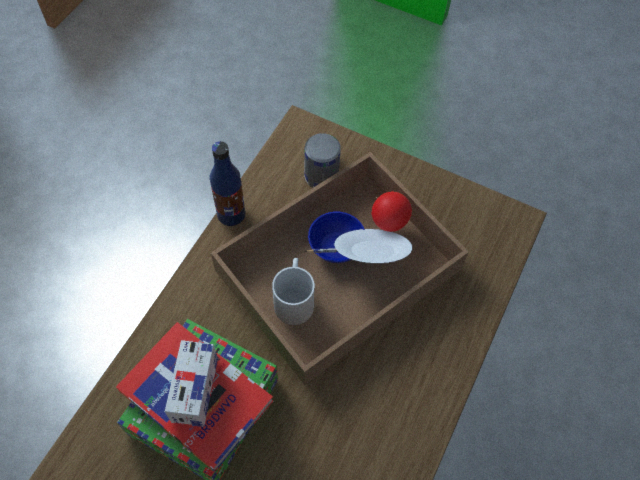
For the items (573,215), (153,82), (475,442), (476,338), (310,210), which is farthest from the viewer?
(153,82)

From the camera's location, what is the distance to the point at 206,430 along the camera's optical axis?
3.822 ft

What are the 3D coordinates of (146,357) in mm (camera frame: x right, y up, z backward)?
(-300, -203, -1224)

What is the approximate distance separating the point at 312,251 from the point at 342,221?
0.399 feet

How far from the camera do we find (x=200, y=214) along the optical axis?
97.14 inches

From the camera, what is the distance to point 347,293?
55.39 inches

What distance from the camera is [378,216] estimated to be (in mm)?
1395

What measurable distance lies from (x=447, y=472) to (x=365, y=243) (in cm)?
97.7

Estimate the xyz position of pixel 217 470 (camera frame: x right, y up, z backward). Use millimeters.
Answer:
(-170, -383, -1177)

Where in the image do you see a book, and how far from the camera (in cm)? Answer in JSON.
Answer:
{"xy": [224, 405], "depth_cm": 118.6}

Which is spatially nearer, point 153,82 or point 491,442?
point 491,442

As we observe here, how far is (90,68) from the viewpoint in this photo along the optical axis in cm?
278.6

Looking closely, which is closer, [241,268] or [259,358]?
[259,358]

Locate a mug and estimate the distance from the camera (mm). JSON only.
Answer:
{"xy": [293, 291], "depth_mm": 1402}

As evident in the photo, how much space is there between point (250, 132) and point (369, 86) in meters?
0.510

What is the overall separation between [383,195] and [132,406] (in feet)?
2.011

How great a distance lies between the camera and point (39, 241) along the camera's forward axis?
240.2 centimetres

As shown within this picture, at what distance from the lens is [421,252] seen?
1456 mm

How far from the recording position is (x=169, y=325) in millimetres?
1369
